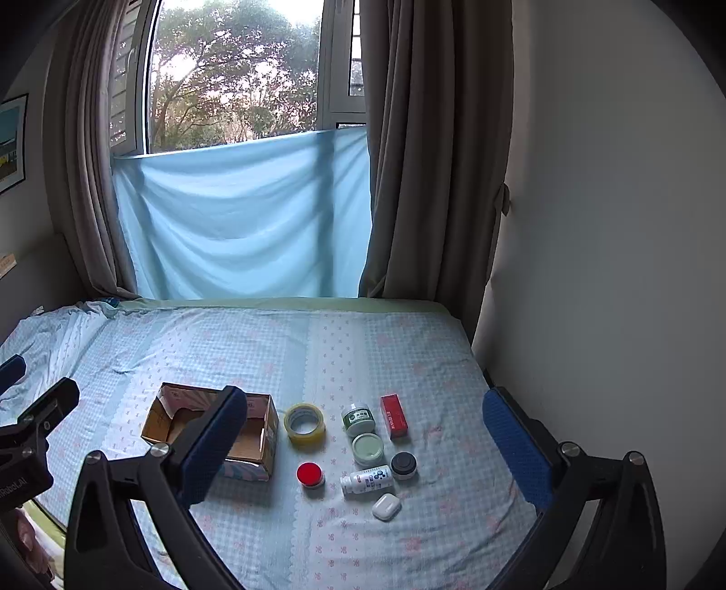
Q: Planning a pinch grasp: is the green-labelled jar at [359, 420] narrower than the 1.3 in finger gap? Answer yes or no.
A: No
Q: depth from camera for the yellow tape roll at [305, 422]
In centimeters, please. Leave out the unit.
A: 64.5
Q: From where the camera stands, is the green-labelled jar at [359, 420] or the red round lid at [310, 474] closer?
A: red round lid
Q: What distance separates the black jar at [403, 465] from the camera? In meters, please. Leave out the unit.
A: 0.516
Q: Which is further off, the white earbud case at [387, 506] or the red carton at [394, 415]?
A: red carton
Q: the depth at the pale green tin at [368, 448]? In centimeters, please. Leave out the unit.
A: 55.9
